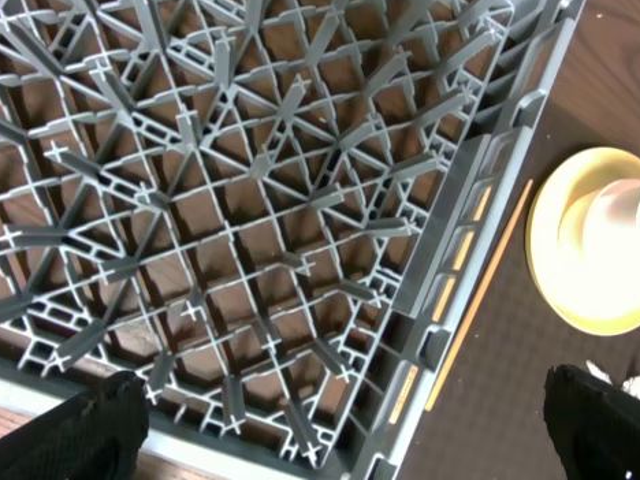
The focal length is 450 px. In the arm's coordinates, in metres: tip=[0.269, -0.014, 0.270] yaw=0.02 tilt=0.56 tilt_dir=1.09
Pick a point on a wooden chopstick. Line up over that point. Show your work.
Wooden chopstick: pixel (521, 201)
Going straight down, the gripper lands at: (241, 285)
Error right in the picture ≈ 0.265 m
Error up in the picture ≈ 0.076 m
Picture right, in the arm's axes = (cos(yaw), sin(yaw)) = (cos(0.02), sin(0.02)) = (1.000, 0.020)
Picture up, in the arm's axes = (-sin(yaw), cos(yaw)) = (-0.020, 1.000)
Move = error right × picture right + error up × picture up = 0.265 × (1.000, 0.020) + 0.076 × (-0.020, 1.000) = (0.263, 0.081) m
Goal = tip + move = (0.269, -0.014) + (0.263, 0.081) = (0.532, 0.067) m
Distance to move = √(0.263² + 0.081²) = 0.275 m
Already lined up (within 0.02 m)? 0.275 ≥ 0.02, so no
